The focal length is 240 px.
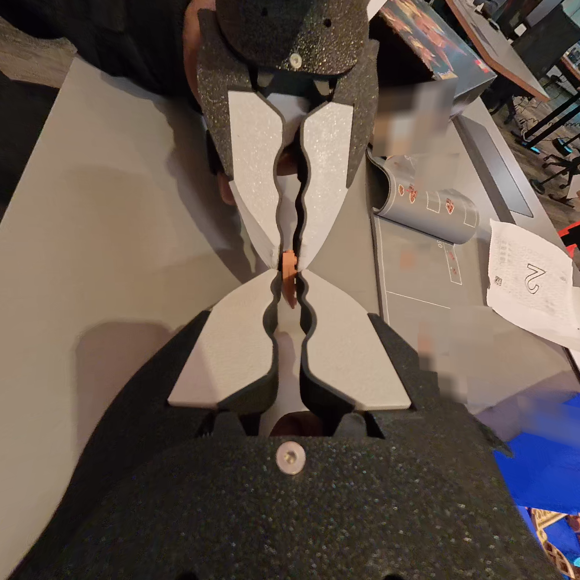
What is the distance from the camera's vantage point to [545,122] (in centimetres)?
343.7

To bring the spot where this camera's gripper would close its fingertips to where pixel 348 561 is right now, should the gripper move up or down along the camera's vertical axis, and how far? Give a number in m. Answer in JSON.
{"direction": "down", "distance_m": 0.052}

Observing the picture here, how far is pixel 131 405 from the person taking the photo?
0.204 ft

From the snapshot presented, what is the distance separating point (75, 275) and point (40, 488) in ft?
0.353

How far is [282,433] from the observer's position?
0.133m

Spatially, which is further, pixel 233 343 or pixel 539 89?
pixel 539 89

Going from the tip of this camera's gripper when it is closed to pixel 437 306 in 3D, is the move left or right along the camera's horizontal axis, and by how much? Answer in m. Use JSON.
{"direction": "right", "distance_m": 0.156}

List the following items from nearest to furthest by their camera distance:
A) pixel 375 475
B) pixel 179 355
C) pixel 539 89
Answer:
pixel 375 475 < pixel 179 355 < pixel 539 89

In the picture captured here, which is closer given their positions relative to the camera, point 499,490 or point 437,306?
point 499,490

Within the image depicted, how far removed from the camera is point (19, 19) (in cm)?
21.3

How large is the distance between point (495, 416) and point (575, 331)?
7.27 inches

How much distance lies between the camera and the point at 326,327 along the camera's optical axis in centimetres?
8.8

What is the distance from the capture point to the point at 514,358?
0.276m

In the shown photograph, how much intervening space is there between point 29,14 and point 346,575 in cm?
39.8

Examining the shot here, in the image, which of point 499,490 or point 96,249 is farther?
point 96,249

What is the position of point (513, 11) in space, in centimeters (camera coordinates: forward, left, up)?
(278.7, -256.5, 318.5)

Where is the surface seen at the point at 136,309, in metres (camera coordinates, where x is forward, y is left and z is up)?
(0.153, 0.097, -0.012)

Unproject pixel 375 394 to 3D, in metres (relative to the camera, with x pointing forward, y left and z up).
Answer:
(0.066, -0.023, -0.029)

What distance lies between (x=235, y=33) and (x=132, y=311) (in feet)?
0.509

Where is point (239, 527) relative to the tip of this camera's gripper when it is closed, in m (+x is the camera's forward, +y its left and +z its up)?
(-0.103, 0.008, -0.049)

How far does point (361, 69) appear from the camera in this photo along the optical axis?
0.414ft

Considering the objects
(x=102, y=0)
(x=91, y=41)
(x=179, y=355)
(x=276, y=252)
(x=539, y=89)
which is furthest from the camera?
(x=539, y=89)

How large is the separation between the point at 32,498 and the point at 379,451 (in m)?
0.158

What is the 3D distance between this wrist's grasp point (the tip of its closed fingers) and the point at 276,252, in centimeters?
1.5

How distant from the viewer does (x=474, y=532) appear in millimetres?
41

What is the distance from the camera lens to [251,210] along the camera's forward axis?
0.130 metres

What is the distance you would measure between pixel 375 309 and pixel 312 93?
0.560 feet
